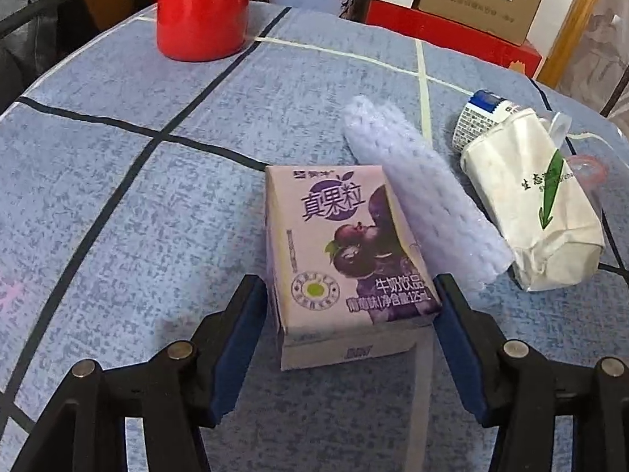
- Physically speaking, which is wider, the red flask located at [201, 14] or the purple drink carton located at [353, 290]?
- The red flask.
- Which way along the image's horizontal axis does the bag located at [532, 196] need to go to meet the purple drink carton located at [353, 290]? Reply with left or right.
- Left.
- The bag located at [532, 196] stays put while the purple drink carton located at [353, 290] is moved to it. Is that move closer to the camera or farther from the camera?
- Farther.
